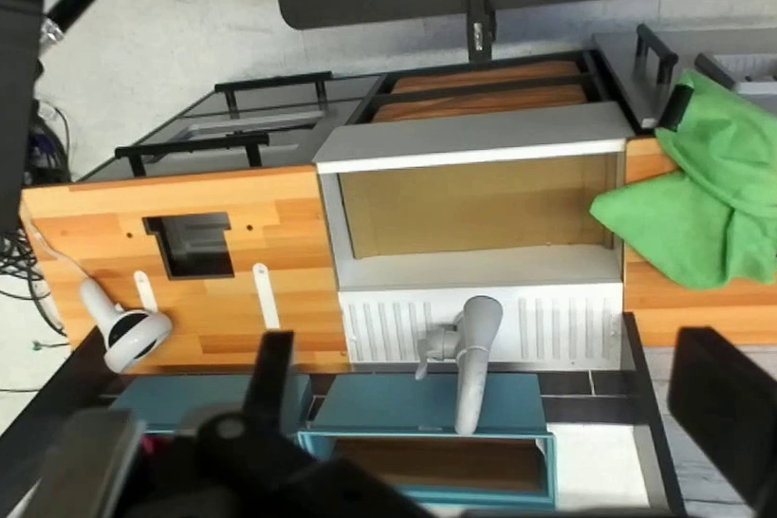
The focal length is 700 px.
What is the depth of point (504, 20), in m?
1.24
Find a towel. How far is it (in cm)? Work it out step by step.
Location: (741, 183)
Edge pixels: (663, 274), (774, 116)
Size in the image = √((774 − 663)² + (274 − 116)²) = 193 px
Actual size ≈ 18.7 cm
Distance = focal length × actual size ÷ size in the image = 700 × 18.7 ÷ 193 = 67.8 cm
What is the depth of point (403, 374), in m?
0.85
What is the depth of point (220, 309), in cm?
92.8
